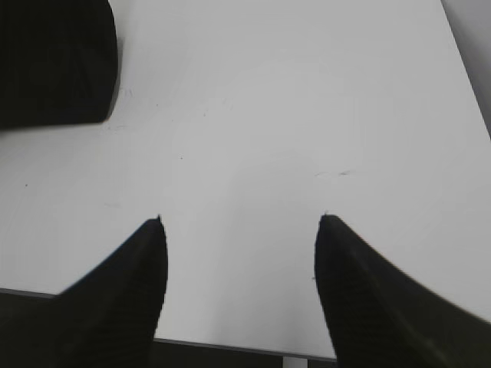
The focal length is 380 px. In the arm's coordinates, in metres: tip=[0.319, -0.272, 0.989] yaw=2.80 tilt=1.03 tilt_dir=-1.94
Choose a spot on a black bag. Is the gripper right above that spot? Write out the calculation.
Black bag: pixel (58, 60)
Going straight down, the gripper lands at: (226, 359)
Error right in the picture ≈ -0.164 m
Error up in the picture ≈ 0.246 m
Picture right, in the arm's axes = (cos(yaw), sin(yaw)) = (cos(2.80), sin(2.80)) = (-0.942, 0.335)
Picture up, in the arm's axes = (-sin(yaw), cos(yaw)) = (-0.335, -0.942)
Move = error right × picture right + error up × picture up = -0.164 × (-0.942, 0.335) + 0.246 × (-0.335, -0.942) = (0.072, -0.287) m
Goal = tip + move = (0.319, -0.272) + (0.072, -0.287) = (0.391, -0.559) m
Distance to move = √(0.072² + (-0.287)²) = 0.296 m
Lined up (within 0.02 m)? 0.296 ≥ 0.02, so no
